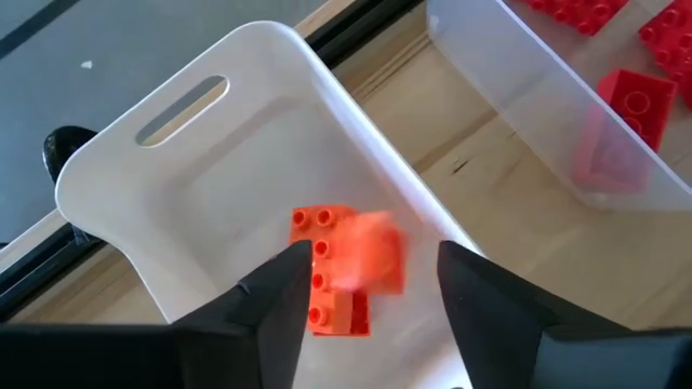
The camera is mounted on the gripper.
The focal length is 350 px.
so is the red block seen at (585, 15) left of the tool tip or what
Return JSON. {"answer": false}
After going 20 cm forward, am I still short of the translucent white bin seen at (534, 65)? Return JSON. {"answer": false}
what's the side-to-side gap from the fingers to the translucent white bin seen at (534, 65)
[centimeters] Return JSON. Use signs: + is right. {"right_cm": 7.5}
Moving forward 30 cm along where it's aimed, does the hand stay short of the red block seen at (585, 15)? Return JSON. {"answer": false}
